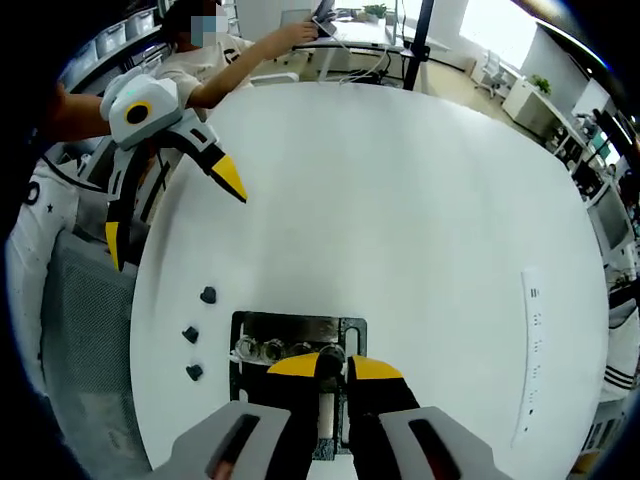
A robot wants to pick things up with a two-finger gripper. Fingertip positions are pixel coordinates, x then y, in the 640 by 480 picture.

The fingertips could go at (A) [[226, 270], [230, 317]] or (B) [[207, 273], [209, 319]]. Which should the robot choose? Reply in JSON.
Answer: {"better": "B", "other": "misses"}

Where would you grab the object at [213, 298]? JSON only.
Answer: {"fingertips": [[205, 312], [215, 279]]}

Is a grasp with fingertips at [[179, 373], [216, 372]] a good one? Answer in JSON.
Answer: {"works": true}

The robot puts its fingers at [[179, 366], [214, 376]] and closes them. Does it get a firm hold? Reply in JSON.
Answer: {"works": true}

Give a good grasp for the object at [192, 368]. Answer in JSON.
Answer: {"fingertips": [[187, 377], [206, 364]]}

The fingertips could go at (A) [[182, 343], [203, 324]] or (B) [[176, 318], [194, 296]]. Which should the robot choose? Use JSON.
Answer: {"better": "A", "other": "misses"}

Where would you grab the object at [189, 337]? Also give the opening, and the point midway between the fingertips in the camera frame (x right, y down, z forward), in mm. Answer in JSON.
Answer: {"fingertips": [[182, 336], [203, 333]], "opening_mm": 34, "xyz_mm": [-156, 92, 191]}

